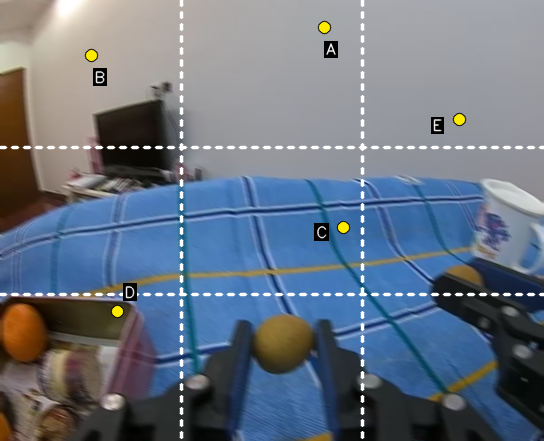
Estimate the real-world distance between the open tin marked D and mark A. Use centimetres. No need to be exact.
136cm.
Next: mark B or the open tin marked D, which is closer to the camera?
The open tin marked D.
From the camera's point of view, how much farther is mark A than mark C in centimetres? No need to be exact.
75cm.
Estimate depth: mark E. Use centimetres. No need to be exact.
96cm.
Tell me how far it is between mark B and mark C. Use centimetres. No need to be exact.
263cm.
